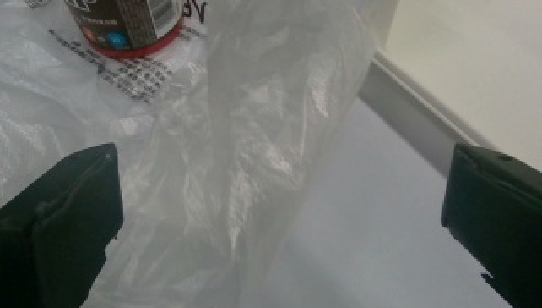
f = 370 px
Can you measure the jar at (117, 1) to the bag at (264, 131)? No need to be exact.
116 millimeters
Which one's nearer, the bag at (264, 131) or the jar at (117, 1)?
The bag
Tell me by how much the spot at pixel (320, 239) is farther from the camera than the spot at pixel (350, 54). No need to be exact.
27 millimeters
